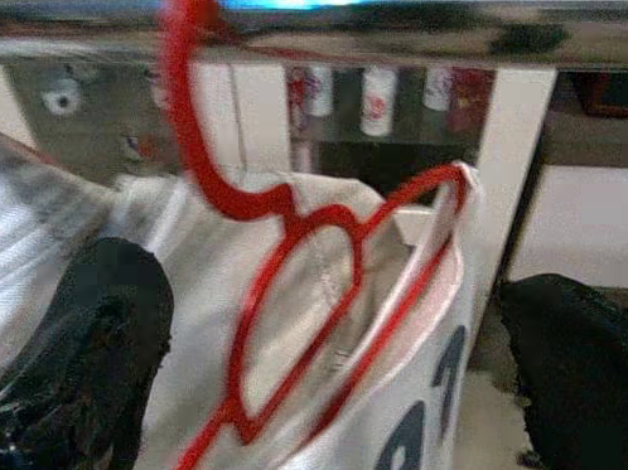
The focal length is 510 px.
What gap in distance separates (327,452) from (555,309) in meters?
0.100

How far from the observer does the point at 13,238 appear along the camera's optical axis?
0.414ft

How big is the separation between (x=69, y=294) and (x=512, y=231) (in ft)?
2.463

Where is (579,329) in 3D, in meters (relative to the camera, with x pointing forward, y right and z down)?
(0.080, 0.041, 0.015)

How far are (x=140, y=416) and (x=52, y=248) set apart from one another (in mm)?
71

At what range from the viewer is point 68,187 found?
0.151 meters

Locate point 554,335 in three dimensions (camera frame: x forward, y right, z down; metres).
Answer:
(0.086, 0.040, 0.017)

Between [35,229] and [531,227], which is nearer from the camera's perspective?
[35,229]

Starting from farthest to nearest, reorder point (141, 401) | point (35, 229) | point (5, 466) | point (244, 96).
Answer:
point (244, 96), point (35, 229), point (141, 401), point (5, 466)

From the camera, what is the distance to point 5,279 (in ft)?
0.406

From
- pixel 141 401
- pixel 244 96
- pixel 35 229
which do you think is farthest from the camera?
pixel 244 96

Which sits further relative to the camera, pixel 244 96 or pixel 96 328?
pixel 244 96

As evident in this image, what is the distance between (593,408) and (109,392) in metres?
0.069

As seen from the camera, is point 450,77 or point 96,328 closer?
point 96,328

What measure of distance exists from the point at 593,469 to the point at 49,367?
0.077 metres

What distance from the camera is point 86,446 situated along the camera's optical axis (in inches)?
2.51

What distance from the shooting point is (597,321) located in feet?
0.252

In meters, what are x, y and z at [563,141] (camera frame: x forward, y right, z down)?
(0.649, 0.311, -0.116)

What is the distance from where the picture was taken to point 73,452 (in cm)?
6.1

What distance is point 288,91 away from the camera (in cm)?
65.3

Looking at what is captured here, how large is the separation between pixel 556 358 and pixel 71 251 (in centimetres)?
11.9

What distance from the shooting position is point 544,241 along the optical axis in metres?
0.739

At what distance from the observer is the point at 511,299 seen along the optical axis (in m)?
0.101
